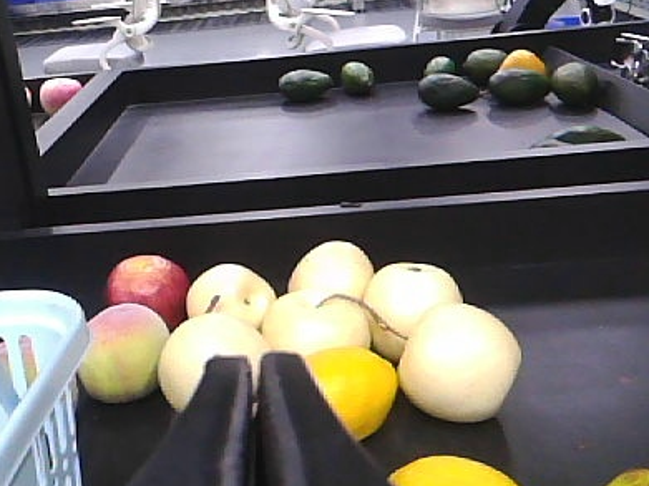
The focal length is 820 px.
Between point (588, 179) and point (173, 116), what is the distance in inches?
31.32

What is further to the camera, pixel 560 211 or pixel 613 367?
pixel 560 211

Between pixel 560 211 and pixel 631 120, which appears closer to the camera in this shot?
pixel 560 211

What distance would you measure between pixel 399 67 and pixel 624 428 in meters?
1.076

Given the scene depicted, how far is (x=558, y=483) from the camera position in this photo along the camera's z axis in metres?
0.534

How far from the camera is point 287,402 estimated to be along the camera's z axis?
10.1cm

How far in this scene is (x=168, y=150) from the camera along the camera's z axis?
126.3 cm

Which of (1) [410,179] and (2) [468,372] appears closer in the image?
(2) [468,372]

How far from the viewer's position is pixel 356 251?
2.346 ft

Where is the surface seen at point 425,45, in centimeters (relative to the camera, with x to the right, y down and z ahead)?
(18.8, -37.0, 154.9)

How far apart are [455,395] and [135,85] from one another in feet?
3.791

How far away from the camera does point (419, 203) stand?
805 mm

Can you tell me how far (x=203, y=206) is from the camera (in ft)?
2.961

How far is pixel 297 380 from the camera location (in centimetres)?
10.8

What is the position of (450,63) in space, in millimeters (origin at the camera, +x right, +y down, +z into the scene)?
(223, -320, 1484)

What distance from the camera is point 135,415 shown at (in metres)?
0.625

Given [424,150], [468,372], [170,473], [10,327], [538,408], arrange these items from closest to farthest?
[170,473] → [10,327] → [468,372] → [538,408] → [424,150]

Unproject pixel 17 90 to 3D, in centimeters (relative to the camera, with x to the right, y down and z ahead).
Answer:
(-32.1, -16.0, 83.2)

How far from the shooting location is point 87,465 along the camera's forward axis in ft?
1.884

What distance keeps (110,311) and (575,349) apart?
0.371m

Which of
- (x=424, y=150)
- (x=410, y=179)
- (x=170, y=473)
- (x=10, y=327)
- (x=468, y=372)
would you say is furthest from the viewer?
(x=424, y=150)

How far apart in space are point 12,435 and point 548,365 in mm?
433

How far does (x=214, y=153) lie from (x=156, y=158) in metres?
0.091
